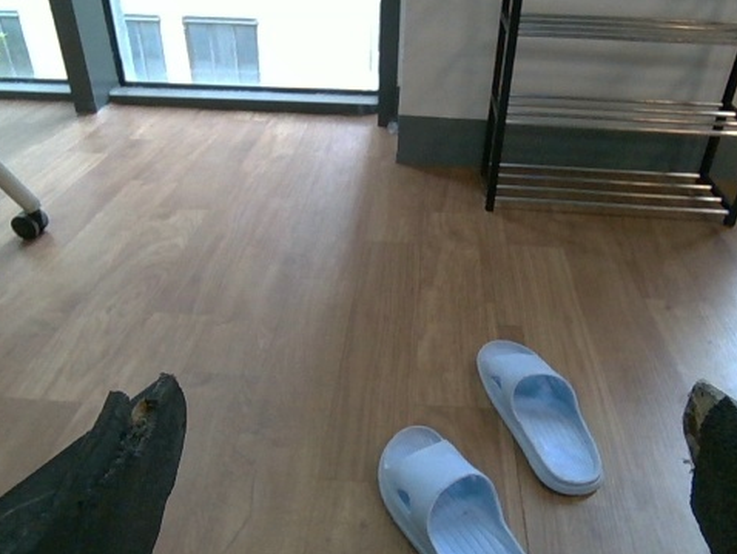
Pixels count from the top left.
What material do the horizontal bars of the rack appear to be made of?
Metal
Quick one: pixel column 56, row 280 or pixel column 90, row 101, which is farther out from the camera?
Pixel column 90, row 101.
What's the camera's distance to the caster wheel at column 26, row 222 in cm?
116.4 cm.
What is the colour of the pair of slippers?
Light blue
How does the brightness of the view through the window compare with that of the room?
Much brighter, nearly overexposed
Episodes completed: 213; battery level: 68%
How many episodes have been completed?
213 episodes
